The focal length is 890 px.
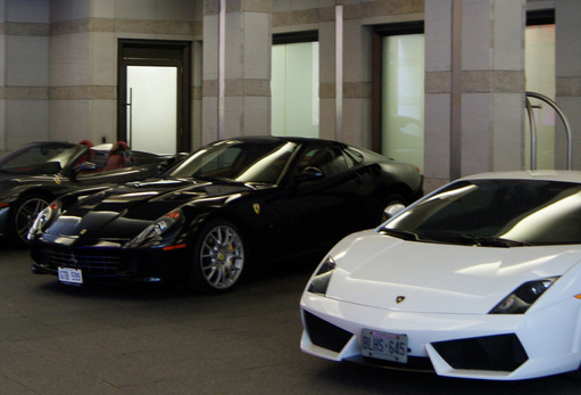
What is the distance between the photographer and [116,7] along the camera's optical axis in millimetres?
19639

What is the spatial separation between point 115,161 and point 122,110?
28.2 feet

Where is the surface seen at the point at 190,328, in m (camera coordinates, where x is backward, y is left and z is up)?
(-6.82, 0.76, -1.00)

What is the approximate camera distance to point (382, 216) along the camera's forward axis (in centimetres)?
989

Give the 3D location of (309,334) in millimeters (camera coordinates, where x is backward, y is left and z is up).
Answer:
(-5445, -118, -831)

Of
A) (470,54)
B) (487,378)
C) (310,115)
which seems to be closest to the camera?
(487,378)

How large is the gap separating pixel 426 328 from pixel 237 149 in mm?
4936

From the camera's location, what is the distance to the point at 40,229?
8404 mm

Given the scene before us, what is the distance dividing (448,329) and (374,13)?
12765mm

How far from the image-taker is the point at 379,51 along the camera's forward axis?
1717cm

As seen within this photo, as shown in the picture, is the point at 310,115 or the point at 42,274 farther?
the point at 310,115

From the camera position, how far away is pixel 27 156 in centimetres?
1189

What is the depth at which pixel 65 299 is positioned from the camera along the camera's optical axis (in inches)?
311

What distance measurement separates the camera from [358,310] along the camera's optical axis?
16.9ft

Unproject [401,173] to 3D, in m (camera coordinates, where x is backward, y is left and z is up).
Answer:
(-10.43, -1.30, 0.28)

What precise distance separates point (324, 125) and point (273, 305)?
10.5 metres

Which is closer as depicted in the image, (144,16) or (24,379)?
(24,379)

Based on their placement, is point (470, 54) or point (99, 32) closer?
point (470, 54)

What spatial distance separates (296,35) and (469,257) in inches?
540

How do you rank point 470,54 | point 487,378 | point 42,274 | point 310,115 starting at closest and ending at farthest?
point 487,378 → point 42,274 → point 470,54 → point 310,115

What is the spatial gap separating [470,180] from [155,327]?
8.64ft

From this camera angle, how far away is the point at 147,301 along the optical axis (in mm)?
7860

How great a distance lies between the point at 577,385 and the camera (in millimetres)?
5258
